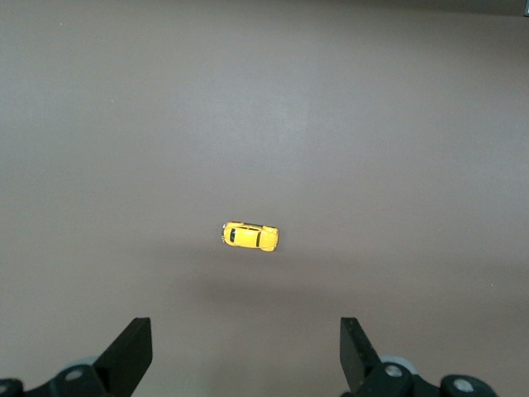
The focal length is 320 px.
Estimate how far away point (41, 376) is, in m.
0.666
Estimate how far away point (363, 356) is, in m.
0.116
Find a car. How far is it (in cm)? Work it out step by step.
Position in the image: (250, 237)
Edge pixels: (223, 231), (277, 240)
Size in pixels = √((277 - 223)² + (240 - 231)²) = 55 px
Actual size ≈ 10.7 cm
Depth = focal length × actual size / size in pixels = 320 × 10.7 / 55 = 62.3 cm
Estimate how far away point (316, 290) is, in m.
0.652
